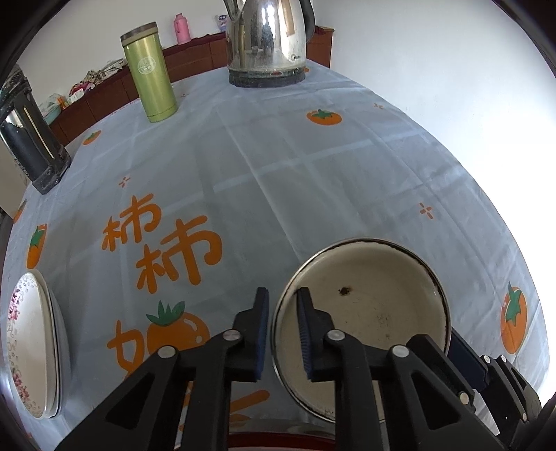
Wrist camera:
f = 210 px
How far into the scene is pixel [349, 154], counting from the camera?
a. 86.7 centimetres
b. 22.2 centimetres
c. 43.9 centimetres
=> b
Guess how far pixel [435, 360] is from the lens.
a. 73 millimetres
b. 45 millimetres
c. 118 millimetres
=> a
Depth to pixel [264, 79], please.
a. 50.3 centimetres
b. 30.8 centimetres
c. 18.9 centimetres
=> b
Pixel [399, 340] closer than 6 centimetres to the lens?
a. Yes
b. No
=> b
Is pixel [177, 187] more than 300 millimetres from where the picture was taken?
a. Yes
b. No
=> b
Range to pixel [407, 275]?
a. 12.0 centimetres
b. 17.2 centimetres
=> a
